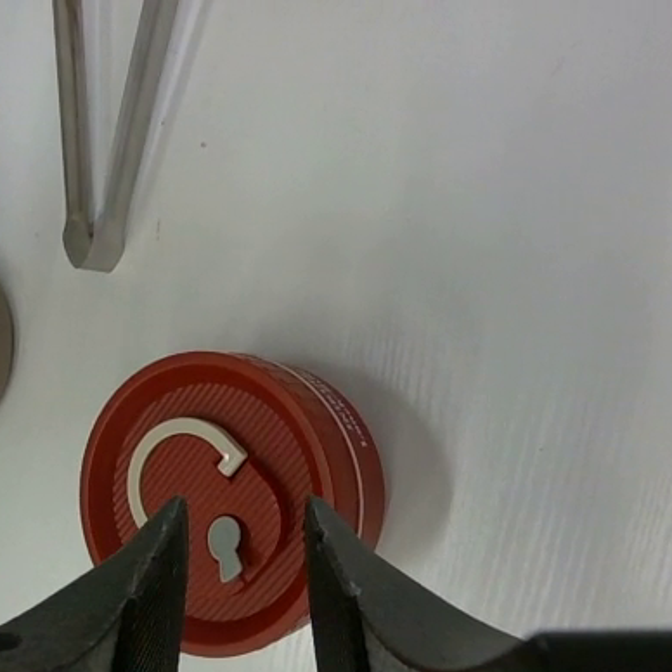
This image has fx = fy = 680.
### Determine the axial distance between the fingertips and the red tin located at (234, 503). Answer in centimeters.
5.6 centimeters.

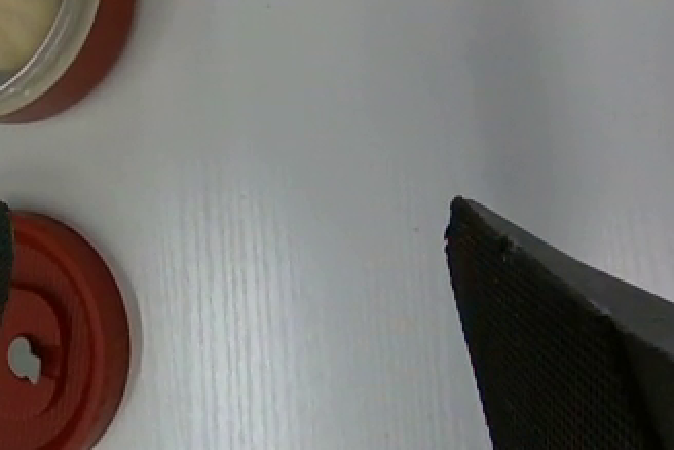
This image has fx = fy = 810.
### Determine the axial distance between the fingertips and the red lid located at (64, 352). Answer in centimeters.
5.6 centimeters.

